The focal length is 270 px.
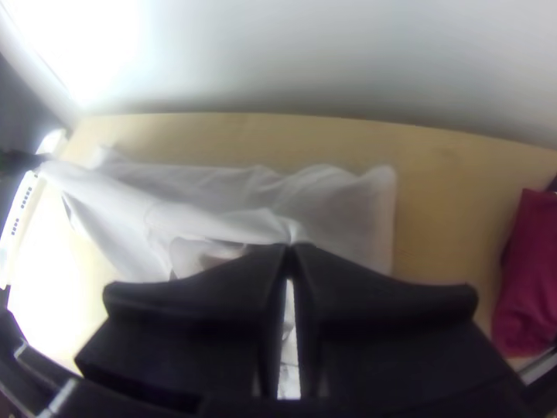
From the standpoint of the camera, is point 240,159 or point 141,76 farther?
point 141,76

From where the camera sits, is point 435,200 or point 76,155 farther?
point 76,155

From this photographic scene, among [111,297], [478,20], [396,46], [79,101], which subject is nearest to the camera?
[111,297]

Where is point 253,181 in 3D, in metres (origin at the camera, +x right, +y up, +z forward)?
(-0.030, 0.032, 0.310)

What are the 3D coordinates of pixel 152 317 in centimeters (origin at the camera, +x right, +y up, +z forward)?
(-2.2, -1.9, 4.0)

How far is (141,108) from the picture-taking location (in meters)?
0.674

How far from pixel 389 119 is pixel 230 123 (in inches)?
10.94

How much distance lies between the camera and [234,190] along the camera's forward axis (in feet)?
1.035

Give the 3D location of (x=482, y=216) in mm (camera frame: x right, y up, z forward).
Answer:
(225, -16, 232)

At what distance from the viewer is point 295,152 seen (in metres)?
0.335

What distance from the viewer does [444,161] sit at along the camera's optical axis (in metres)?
0.271

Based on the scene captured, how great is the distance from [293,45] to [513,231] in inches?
15.19

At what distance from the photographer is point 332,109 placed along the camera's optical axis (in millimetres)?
456

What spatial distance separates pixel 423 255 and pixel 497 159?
16.5 centimetres

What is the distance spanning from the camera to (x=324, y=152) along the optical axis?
32.3cm

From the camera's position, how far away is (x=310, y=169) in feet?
0.923

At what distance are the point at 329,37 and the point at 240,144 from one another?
20.4 centimetres

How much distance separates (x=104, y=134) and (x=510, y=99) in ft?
2.698

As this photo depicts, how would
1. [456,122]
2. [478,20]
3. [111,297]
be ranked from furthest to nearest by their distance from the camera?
[456,122]
[478,20]
[111,297]

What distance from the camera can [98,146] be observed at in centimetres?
48.9

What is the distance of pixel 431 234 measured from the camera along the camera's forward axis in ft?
0.807

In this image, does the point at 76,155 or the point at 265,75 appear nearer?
the point at 265,75

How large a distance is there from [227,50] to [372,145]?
0.297 meters
